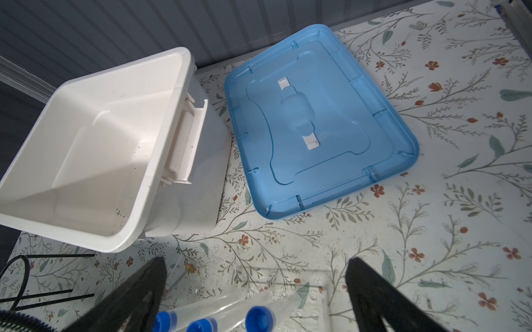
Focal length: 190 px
Straight-line range from the fingertips to the blue lid at (324, 136): ten inches.
